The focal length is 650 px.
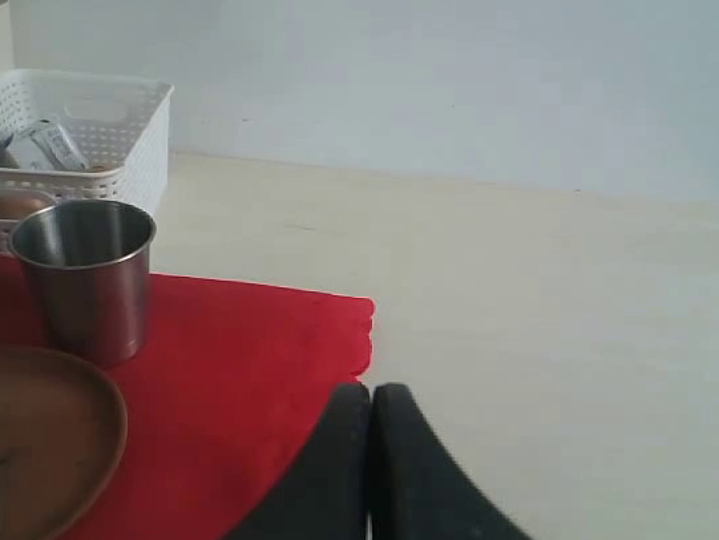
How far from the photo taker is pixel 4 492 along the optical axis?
12.38 inches

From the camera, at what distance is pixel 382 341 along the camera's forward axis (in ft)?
1.499

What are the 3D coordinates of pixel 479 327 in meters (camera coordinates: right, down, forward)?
(0.087, 0.042, 0.480)

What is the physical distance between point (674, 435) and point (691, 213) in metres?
0.351

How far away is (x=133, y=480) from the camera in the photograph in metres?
0.329

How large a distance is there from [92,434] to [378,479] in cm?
29.1

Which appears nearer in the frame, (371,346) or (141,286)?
(141,286)

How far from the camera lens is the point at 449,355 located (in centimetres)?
44.9

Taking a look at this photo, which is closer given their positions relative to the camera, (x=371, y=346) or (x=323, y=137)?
(x=371, y=346)

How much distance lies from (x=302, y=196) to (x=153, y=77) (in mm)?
195

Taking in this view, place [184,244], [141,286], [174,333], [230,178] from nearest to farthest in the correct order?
[141,286]
[174,333]
[184,244]
[230,178]

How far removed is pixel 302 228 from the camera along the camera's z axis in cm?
58.3

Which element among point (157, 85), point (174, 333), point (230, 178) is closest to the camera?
point (174, 333)

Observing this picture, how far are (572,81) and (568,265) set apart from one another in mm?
191

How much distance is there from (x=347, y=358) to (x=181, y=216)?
245 mm

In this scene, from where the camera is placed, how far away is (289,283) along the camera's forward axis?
50.6 cm

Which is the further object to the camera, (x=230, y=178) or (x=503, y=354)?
(x=230, y=178)

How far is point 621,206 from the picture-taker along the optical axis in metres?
0.678

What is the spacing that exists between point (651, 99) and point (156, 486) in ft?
1.839

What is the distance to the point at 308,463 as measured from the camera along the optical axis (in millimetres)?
88

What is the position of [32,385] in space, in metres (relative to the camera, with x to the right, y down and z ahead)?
(-0.180, 0.063, 0.369)

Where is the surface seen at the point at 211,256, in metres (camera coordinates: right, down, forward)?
(-0.119, -0.011, 0.530)

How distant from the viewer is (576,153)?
67.2 cm
